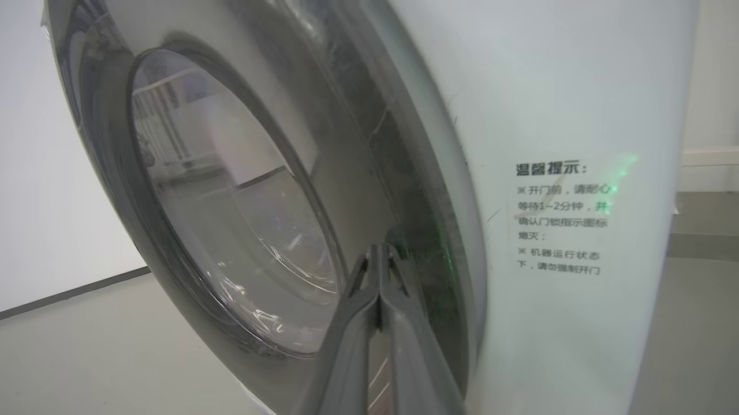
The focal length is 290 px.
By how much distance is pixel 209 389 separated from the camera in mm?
695

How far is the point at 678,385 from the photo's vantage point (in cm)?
43.6

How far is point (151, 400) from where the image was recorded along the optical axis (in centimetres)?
69.7

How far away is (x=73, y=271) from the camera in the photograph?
1079mm

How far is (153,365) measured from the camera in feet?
2.627
